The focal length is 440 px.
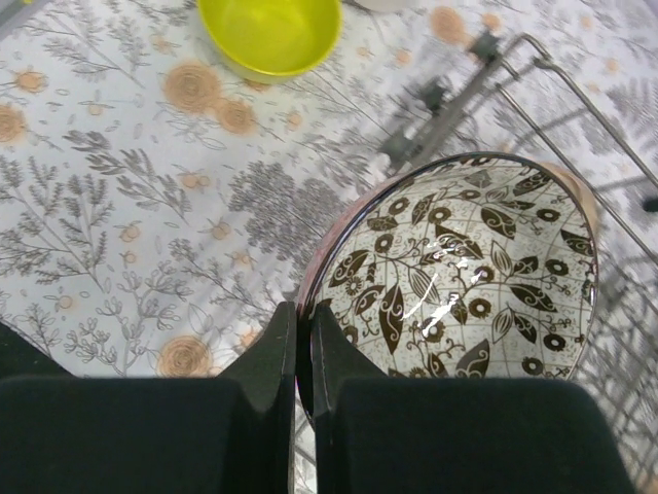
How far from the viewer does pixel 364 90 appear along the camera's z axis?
0.412m

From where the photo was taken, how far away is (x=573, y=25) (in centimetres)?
50.6

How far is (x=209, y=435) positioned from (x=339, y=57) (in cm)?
42.1

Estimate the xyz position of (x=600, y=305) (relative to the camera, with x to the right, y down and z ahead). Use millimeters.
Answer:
(290, 62, 475)

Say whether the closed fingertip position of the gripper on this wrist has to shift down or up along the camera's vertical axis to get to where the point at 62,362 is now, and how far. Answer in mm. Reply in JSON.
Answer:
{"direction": "down", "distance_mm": 64}

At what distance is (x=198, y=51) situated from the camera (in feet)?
1.202

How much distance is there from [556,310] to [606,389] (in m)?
0.375

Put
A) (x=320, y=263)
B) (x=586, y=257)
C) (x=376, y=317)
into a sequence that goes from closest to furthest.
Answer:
(x=320, y=263) → (x=586, y=257) → (x=376, y=317)

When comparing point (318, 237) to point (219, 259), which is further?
point (318, 237)

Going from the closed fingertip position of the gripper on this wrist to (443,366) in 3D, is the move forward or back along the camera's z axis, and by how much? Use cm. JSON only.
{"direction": "forward", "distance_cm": 4.4}

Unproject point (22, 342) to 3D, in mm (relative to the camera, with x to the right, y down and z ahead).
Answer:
(-221, 69, 309)

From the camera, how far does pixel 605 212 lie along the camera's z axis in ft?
1.611

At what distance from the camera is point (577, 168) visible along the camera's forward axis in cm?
48.5

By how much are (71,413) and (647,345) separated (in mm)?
597

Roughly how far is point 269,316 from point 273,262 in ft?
0.145

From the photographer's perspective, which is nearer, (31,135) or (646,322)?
(31,135)

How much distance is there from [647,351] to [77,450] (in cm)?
59.7

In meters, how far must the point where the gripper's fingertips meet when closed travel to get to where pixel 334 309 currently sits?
0.025

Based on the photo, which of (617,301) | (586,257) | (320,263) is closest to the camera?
(320,263)

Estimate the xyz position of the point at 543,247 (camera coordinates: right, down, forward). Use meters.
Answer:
(0.082, 0.000, 0.171)

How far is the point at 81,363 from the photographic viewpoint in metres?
0.315

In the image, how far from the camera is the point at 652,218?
20.26 inches

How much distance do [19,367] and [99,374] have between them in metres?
0.055

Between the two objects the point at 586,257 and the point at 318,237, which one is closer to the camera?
the point at 586,257

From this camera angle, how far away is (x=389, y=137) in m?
0.415

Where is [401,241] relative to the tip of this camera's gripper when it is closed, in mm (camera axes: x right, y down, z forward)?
(36, -23, 32)

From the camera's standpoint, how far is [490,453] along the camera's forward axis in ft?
0.101
